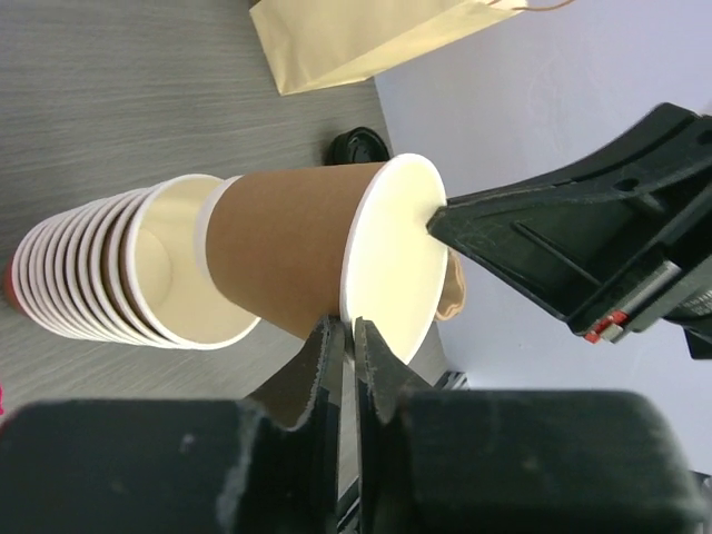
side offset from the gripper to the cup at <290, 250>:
0.8 inches to the left
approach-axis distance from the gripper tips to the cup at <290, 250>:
0.9 inches
